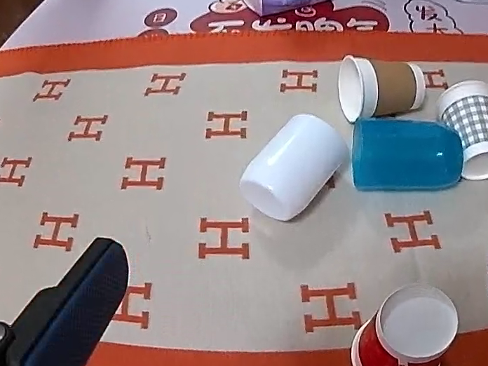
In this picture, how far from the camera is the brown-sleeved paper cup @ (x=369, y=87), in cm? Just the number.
45.0
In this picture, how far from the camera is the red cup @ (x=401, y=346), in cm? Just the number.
23.6
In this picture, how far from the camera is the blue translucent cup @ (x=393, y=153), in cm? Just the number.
38.8
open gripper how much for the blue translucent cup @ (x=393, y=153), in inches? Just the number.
2.6
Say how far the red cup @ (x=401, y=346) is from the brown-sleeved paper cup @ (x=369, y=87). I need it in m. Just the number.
0.276
